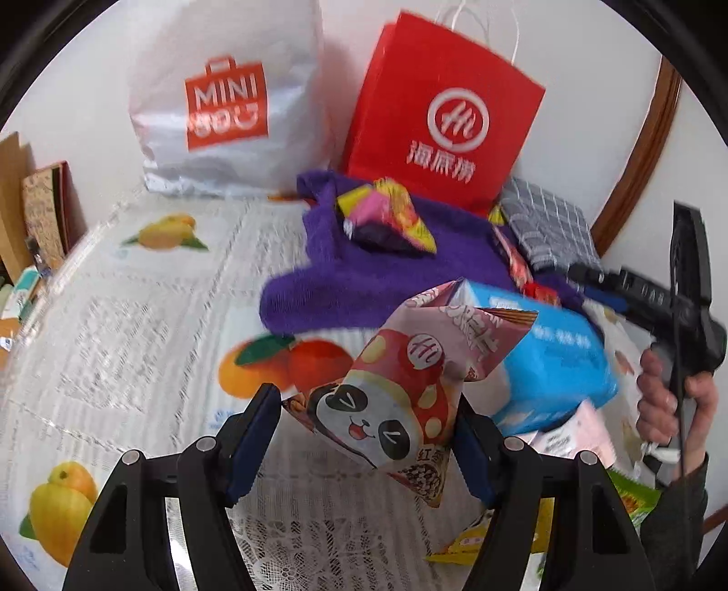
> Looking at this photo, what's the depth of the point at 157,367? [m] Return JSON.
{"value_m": 0.128}
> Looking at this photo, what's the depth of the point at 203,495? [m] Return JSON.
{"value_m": 0.051}
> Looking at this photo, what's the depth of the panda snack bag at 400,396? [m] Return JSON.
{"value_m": 0.081}
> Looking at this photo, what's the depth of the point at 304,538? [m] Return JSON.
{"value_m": 0.095}
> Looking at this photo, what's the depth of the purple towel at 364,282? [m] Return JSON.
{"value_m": 0.172}
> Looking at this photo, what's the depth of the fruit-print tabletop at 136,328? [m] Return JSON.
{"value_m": 0.137}
